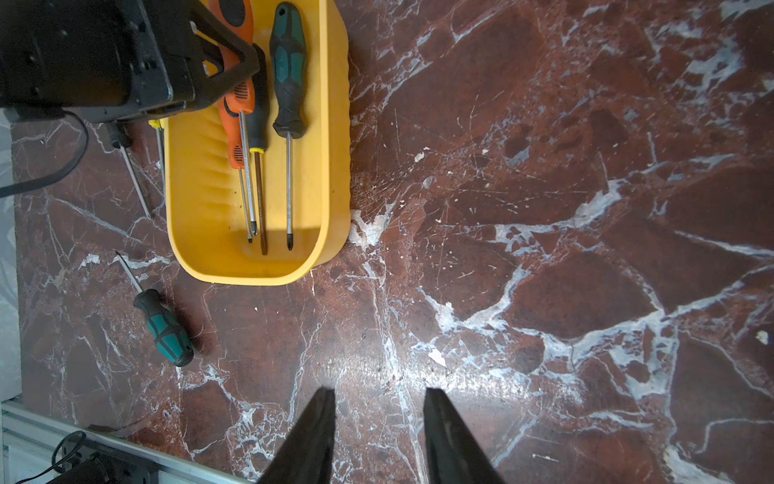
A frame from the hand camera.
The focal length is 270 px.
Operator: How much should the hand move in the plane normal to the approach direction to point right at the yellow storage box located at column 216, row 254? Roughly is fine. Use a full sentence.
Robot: To center the yellow storage box located at column 216, row 254 on the tool axis, the gripper moves 0.16 m left and 0.04 m down.
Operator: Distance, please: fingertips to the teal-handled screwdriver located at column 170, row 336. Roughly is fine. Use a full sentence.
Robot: Measured at the fingertips, my distance to the teal-handled screwdriver located at column 170, row 336 is 0.32 m.
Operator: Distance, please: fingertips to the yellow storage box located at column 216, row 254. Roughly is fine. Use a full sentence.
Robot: Measured at the fingertips, my distance to the yellow storage box located at column 216, row 254 is 0.23 m.
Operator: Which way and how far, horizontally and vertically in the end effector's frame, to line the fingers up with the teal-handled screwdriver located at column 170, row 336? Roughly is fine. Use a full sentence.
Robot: The alignment correction needed for the teal-handled screwdriver located at column 170, row 336 in the end effector's frame is 0.23 m left and 0.14 m down.
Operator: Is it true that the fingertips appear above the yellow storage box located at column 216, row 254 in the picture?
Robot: No.
